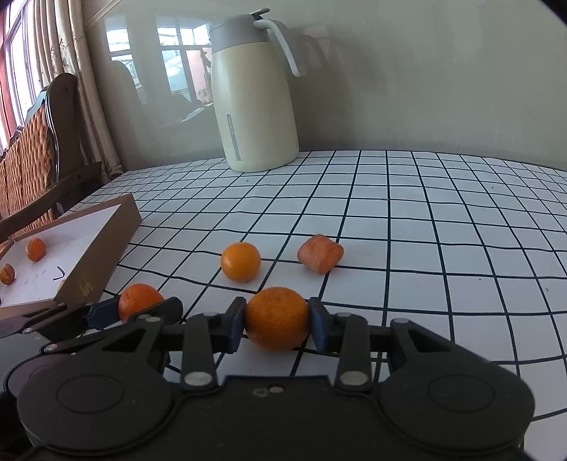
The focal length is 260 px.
**What is the distance between the camera and the mandarin @ (241,261)?
A) 1.9 inches
B) 0.9 inches
C) 7.9 inches
D) 3.9 inches**
C) 7.9 inches

**If I'm looking through this camera, how far away is the spot at pixel (120,138)?
A) 14.1 inches
B) 26.7 inches**
B) 26.7 inches

**The spot at pixel (157,129) and the spot at pixel (142,252): which is further from the camera?
A) the spot at pixel (157,129)
B) the spot at pixel (142,252)**
A) the spot at pixel (157,129)

**From the spot at pixel (157,129), how far is the mandarin @ (241,261)?
A) 23.7 inches
B) 48.0 inches**
A) 23.7 inches

**Depth of the spot at pixel (309,186) from the viewer?
A) 6.9 inches
B) 13.7 inches**
B) 13.7 inches

**Distance from camera: which is greater, the spot at pixel (248,111) or the spot at pixel (347,302)?
A) the spot at pixel (347,302)
B) the spot at pixel (248,111)**
B) the spot at pixel (248,111)

